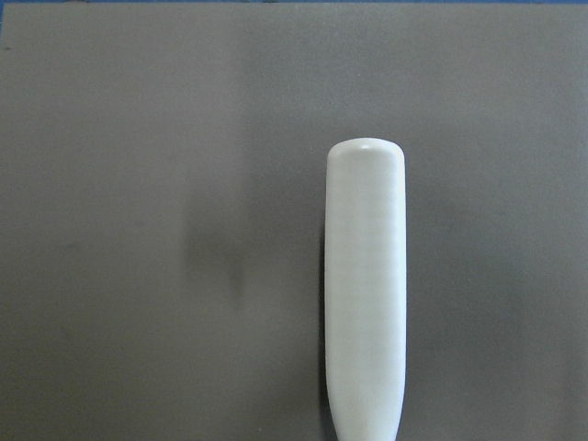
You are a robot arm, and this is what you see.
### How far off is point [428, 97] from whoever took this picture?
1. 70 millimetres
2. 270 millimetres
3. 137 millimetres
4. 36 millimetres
2.

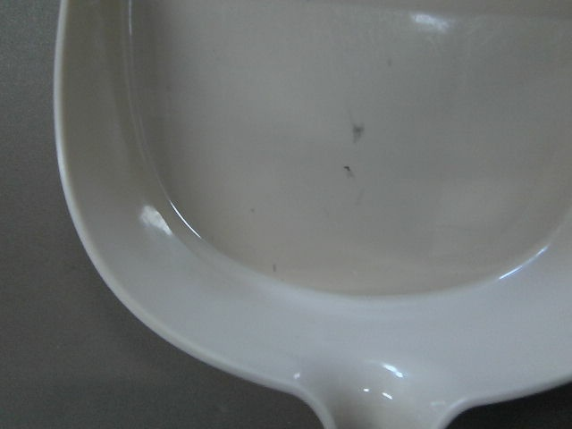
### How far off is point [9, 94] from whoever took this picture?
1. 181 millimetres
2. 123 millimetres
1.

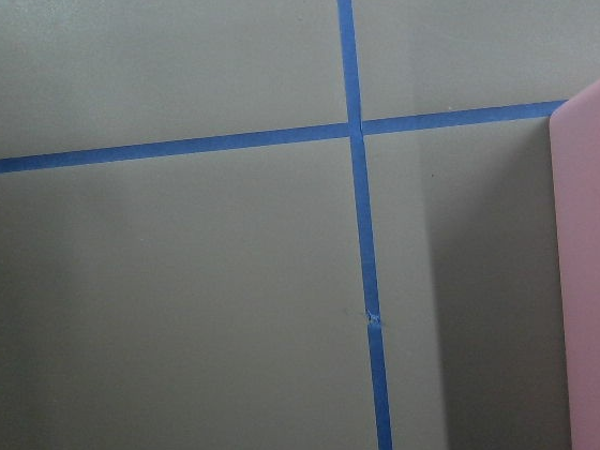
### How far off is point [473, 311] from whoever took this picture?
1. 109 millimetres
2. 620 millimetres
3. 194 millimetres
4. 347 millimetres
4.

